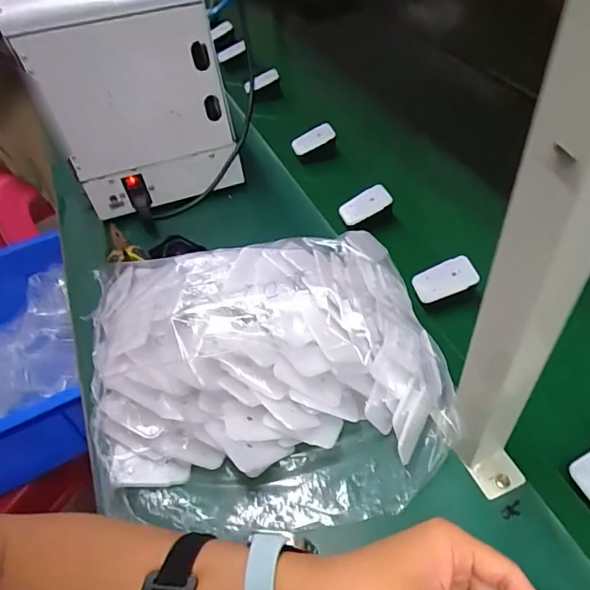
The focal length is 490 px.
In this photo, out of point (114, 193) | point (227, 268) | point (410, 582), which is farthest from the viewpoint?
point (114, 193)

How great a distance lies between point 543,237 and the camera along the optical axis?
0.241m

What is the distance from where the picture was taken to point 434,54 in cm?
139.1

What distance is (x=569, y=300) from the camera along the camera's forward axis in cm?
27.6

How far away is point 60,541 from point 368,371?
27.1 cm

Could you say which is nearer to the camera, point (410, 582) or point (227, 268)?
point (410, 582)

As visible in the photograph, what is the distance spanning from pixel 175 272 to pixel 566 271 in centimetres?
36.2

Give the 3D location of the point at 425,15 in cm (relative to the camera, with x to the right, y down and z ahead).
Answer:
(35.5, -75.7, 131.2)

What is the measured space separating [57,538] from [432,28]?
57.07 inches

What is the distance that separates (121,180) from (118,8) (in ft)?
0.716

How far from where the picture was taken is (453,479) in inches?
16.02

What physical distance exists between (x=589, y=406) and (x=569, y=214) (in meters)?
0.528

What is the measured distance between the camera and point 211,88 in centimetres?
64.6

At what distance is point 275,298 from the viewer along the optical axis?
0.447 meters

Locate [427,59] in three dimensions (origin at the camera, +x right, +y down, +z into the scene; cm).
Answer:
(38.4, -67.6, 139.2)

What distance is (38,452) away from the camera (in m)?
0.726

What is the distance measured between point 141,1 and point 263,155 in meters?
0.261

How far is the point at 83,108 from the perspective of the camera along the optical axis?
62.6cm

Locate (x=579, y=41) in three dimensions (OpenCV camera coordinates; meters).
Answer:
(0.113, -0.101, 0.188)

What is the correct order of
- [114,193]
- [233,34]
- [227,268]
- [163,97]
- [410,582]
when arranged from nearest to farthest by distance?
1. [410,582]
2. [227,268]
3. [163,97]
4. [114,193]
5. [233,34]

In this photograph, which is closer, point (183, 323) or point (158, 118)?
point (183, 323)

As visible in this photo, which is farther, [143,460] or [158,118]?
[158,118]

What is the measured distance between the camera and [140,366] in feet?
1.455
